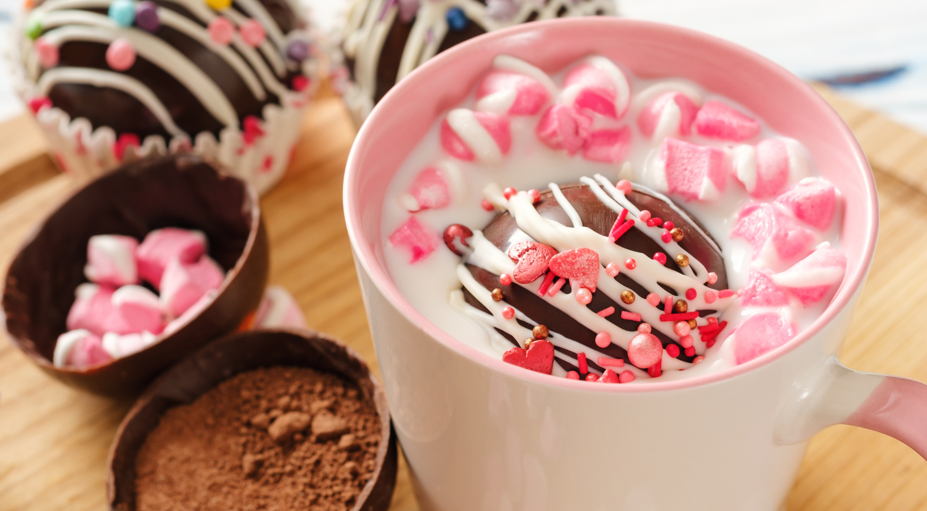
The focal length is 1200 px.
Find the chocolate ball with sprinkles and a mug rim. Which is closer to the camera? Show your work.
Chocolate ball with sprinkles: at (595, 281), depth ≈ 19.5 cm
Mug rim: at (532, 376), depth ≈ 17.2 cm
Depths: 17.2 < 19.5
Answer: mug rim
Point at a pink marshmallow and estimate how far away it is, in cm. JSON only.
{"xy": [814, 275], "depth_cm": 19.0}
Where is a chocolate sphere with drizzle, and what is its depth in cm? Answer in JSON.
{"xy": [601, 301], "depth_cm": 19.8}
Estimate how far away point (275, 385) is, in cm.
26.1
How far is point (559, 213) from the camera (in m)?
0.207
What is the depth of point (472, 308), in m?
0.203
